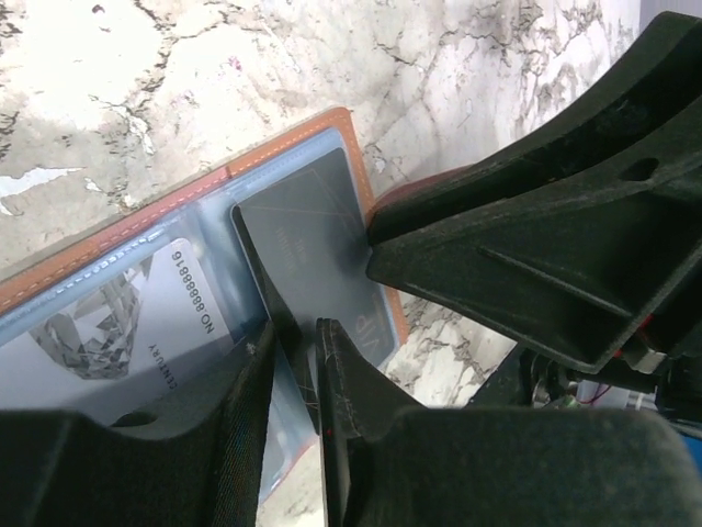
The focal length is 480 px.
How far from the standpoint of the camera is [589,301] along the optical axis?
0.147 metres

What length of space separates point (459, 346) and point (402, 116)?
131 mm

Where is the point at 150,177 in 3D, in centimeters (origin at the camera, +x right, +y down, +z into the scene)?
(-5.1, -2.2, 11.8)

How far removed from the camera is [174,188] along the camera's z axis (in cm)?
12.4

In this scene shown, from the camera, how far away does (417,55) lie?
20.6 cm

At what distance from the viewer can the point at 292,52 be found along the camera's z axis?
15.1cm

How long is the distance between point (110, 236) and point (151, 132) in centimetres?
2.9

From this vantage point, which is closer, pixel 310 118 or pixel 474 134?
pixel 310 118

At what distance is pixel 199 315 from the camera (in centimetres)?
12.3

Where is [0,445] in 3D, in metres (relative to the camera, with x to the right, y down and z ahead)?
(-0.024, 0.012, 0.030)

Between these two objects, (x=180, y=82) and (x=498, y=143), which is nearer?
(x=180, y=82)

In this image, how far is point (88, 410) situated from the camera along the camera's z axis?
0.102 m

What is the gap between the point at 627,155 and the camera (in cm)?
13.6

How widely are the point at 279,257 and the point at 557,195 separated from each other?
8.2 centimetres

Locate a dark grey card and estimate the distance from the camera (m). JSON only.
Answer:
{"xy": [309, 236], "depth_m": 0.153}

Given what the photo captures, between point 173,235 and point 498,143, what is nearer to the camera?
point 173,235

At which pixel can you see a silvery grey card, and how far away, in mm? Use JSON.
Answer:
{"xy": [112, 329], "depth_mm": 104}

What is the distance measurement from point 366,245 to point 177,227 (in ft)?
0.259

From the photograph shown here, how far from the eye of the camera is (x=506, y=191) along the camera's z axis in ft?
0.569
